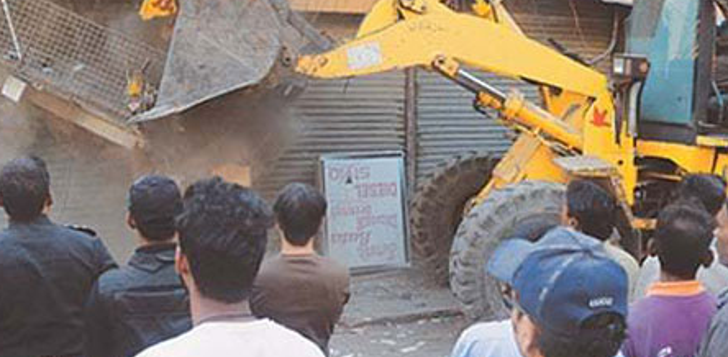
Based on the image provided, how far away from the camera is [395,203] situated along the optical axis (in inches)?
332

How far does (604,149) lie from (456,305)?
173cm

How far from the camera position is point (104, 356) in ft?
9.03

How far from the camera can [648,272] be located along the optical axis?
11.0 feet

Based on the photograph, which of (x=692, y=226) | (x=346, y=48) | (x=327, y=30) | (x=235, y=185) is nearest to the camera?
(x=235, y=185)

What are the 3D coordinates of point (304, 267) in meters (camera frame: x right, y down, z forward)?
(-0.19, 0.29, 3.11)

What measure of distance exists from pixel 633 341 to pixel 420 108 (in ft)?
21.3

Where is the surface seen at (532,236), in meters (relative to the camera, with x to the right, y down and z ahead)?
(0.57, 0.20, 3.20)

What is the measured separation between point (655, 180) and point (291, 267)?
434cm

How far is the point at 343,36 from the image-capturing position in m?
8.36

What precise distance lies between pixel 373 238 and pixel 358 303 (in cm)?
98

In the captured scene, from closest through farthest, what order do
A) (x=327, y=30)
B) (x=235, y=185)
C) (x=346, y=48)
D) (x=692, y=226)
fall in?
1. (x=235, y=185)
2. (x=692, y=226)
3. (x=346, y=48)
4. (x=327, y=30)

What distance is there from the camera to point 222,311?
6.58ft

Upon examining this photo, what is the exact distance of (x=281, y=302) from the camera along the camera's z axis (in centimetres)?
306

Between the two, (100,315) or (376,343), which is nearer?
(100,315)

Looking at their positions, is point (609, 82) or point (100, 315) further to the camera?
point (609, 82)

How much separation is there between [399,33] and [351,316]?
218cm

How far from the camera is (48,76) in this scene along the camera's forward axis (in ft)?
20.9

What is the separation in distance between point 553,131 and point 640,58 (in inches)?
30.0

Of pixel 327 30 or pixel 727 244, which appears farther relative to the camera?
pixel 327 30

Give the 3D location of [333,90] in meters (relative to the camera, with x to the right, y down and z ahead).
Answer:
(-0.27, -0.80, 8.61)

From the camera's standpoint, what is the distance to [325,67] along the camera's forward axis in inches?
240

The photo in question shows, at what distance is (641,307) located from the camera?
105 inches
